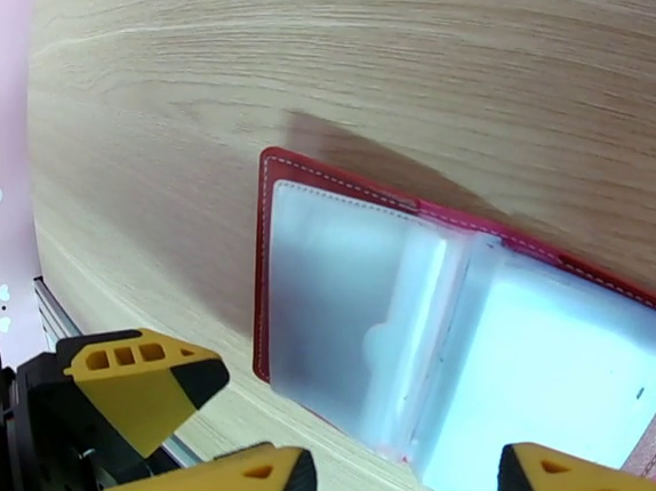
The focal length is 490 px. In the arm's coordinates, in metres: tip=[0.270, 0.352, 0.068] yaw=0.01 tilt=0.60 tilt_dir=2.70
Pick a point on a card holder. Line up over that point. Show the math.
Card holder: at (434, 331)
Spot straight below the gripper: (503, 364)
Offset right in the picture ~ -0.023 m
Offset up in the picture ~ 0.006 m
Picture right, in the arm's axes = (cos(yaw), sin(yaw)) = (cos(0.01), sin(0.01)) = (1.000, 0.010)
Picture up, in the arm's axes = (-sin(yaw), cos(yaw)) = (-0.010, 1.000)
Move = offset right * picture right + offset up * picture up = -0.023 * (1.000, 0.010) + 0.006 * (-0.010, 1.000) = (-0.023, 0.006) m
Goal = tip + move = (0.270, 0.352) + (-0.023, 0.006) = (0.247, 0.358) m
Length of the move = sqrt((-0.023)**2 + 0.006**2) = 0.024 m
Lined up to begin with (within 0.02 m)? 0.024 >= 0.02, so no
